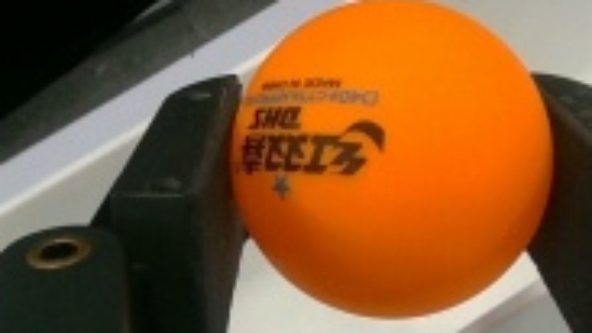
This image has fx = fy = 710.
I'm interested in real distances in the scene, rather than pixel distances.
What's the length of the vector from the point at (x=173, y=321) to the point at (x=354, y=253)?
21 millimetres
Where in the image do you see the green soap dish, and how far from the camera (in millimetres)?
not found
